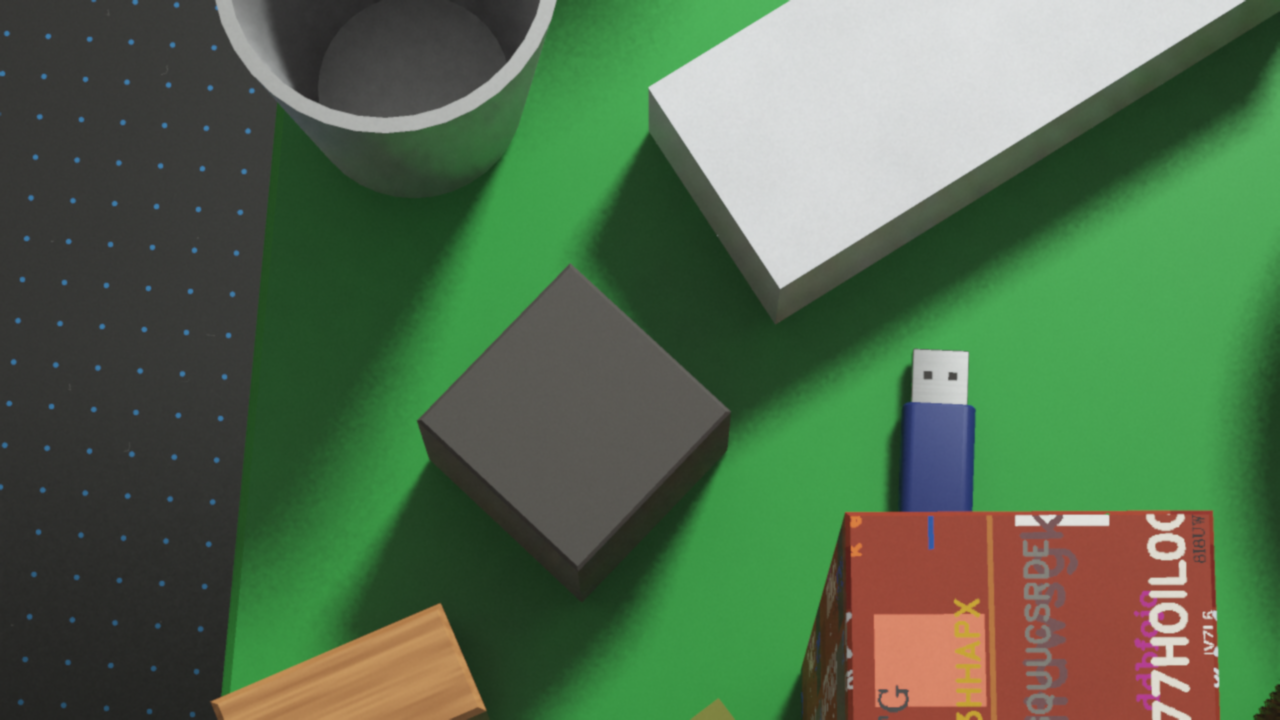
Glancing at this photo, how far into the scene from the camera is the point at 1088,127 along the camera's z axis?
85.6 centimetres

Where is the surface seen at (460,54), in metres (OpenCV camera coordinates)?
(-0.039, -0.066, 0.858)

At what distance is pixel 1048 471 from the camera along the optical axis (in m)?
0.843

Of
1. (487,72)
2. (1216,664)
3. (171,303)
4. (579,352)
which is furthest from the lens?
(171,303)

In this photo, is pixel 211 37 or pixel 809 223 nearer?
pixel 809 223

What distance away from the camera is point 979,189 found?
0.847 meters

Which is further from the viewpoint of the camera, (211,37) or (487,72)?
(211,37)

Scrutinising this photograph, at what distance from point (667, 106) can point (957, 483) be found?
100 millimetres

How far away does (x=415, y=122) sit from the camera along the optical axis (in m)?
0.763

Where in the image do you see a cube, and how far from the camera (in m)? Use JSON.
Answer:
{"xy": [575, 432], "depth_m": 0.800}

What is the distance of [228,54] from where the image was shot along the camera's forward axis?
1665 mm

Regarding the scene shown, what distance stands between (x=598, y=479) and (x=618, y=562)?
0.142ft

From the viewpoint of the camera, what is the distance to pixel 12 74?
1.664 meters

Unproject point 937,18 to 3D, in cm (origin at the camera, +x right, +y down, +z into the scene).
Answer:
(6.2, -7.1, 82.7)

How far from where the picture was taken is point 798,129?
82.3 cm

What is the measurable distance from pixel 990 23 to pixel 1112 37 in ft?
0.084

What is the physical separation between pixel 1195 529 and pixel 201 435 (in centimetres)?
103.3

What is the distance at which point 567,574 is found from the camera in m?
0.814
